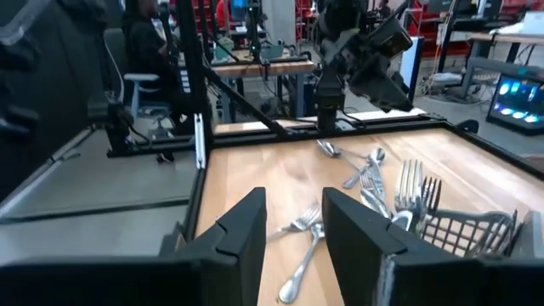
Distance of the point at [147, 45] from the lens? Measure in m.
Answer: 2.061 m.
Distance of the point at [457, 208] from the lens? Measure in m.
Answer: 0.516 m.
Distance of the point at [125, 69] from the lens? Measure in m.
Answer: 2.314 m.
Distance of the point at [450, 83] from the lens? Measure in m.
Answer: 4.028 m.
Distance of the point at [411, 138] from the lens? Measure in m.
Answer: 0.793 m.
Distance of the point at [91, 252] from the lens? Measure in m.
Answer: 1.601 m.
